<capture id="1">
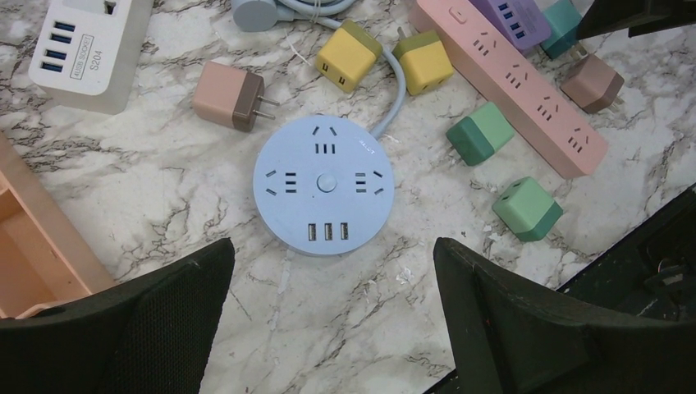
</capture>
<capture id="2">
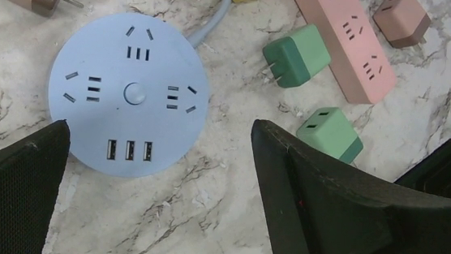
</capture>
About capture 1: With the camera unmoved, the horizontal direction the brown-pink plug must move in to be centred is right.
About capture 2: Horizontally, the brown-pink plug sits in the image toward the right.
